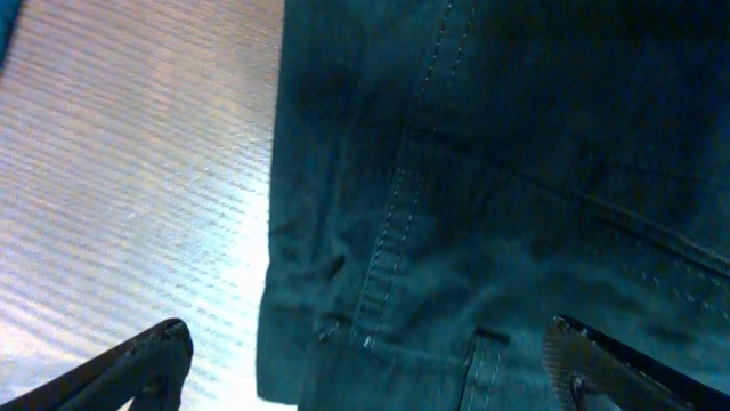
axial distance tip to the navy garment at x=500, y=167 (centimeters): 5.8
left-right and up-down from the gripper's centerline to the navy garment at x=500, y=167 (centimeters; count right and up as positive): 4.9, 2.5
